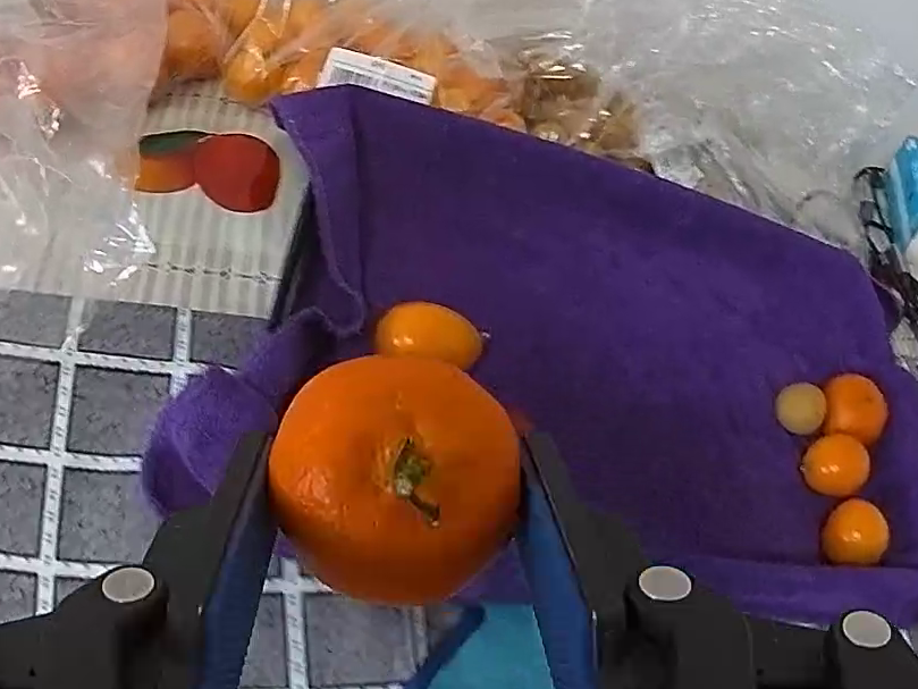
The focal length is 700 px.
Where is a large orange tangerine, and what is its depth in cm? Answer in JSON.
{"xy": [395, 480], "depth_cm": 9.4}
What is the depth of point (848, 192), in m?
0.483
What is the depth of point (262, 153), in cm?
33.9
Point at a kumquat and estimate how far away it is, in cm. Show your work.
Pixel: (423, 333)
Endpoints: (377, 322), (484, 344)
Apparent size = √((484 − 377)² + (344 − 322)²) = 109 px
Physical size ≈ 4.3 cm
Distance = focal length × physical size ÷ apparent size = 700 × 4.3 ÷ 109 = 27.6 cm
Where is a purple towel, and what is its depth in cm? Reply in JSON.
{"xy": [577, 255], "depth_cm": 34.1}
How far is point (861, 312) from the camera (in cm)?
34.4
